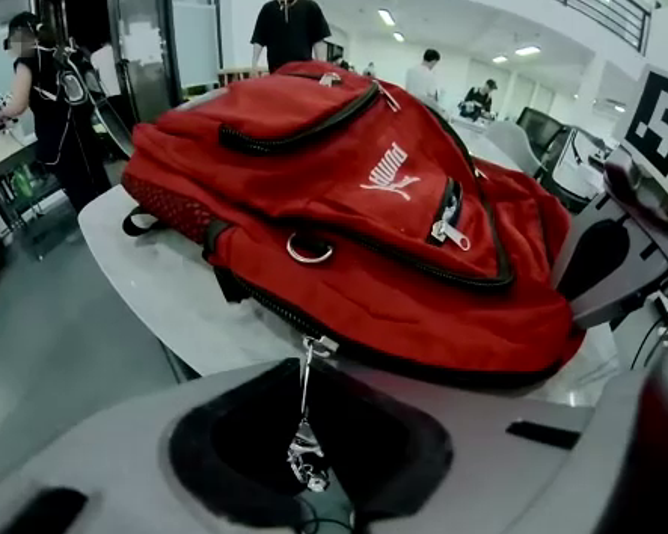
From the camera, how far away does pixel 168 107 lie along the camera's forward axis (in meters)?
2.150

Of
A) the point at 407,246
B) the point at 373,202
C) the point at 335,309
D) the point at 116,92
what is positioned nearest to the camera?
the point at 335,309

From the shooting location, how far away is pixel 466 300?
0.145 metres

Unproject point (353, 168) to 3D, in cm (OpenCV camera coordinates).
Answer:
(1.9, -8.7, 19.3)

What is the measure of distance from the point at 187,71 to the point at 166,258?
3869 mm

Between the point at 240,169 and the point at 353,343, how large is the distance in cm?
12.9

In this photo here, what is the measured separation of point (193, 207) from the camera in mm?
124

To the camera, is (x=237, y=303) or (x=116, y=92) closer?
(x=237, y=303)

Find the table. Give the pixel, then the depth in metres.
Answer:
[168,293], 0.134 metres

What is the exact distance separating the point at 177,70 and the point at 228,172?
367.3 cm

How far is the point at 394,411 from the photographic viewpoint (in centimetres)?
6.7

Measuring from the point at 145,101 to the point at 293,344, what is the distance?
349.6 centimetres

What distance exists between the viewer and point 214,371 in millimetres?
113

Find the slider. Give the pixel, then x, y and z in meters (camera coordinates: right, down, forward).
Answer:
(315,346), at (-0.010, 0.046, 0.129)

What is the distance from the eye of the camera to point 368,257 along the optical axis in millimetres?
150

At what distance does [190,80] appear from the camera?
7.435ft

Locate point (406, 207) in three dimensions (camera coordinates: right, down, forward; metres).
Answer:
(0.060, -0.048, 0.183)

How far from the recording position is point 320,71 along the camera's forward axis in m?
0.208
